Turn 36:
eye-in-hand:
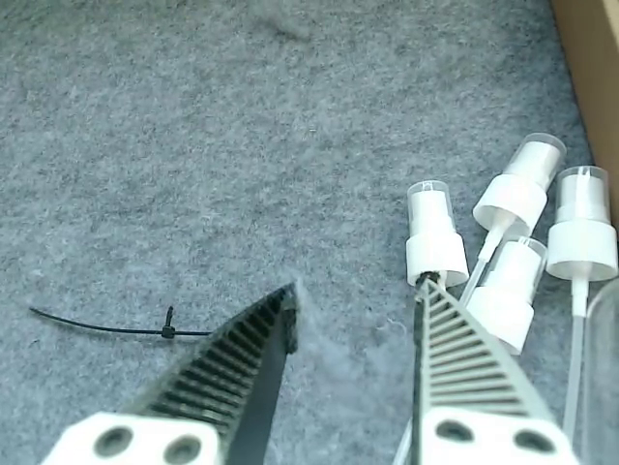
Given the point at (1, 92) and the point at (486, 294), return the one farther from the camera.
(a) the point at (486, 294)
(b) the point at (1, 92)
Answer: b
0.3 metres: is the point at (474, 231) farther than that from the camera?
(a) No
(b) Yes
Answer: a
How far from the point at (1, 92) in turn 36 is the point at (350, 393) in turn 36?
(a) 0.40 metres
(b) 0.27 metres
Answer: b
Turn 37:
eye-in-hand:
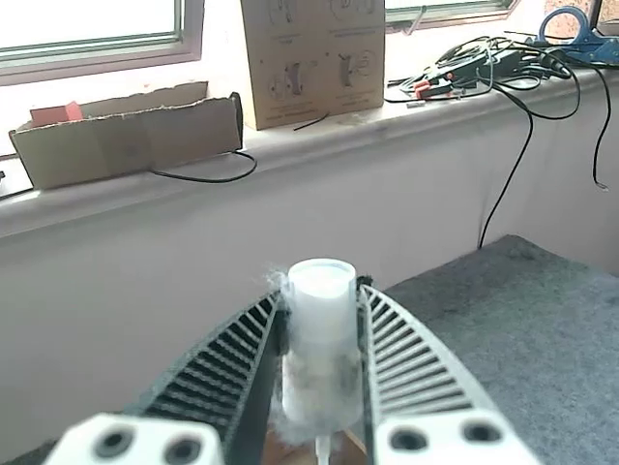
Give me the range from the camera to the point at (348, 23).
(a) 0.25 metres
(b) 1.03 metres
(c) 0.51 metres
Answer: c
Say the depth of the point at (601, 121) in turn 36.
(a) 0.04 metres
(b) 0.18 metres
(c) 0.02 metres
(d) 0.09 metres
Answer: b
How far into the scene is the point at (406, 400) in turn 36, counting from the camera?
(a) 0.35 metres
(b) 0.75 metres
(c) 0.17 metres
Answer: c
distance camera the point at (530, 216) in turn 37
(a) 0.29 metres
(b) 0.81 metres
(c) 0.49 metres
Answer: b
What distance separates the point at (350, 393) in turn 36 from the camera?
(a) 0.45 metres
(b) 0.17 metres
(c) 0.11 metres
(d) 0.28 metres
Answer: b
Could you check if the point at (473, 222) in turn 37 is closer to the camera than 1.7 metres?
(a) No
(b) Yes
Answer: b
